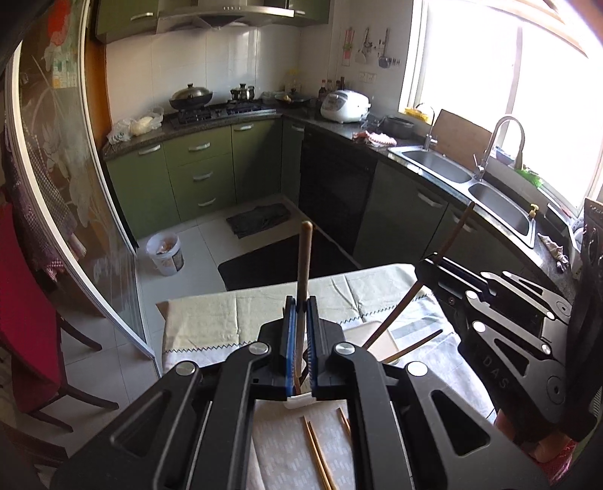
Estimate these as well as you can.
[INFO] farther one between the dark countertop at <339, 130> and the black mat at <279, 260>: the black mat
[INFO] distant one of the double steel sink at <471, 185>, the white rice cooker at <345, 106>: the white rice cooker
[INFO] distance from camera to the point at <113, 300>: 75.1 cm
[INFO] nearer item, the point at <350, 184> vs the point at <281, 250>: the point at <350, 184>
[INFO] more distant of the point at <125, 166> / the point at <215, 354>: the point at <125, 166>
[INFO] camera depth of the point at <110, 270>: 84.9 cm
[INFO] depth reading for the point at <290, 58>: 167.0 cm
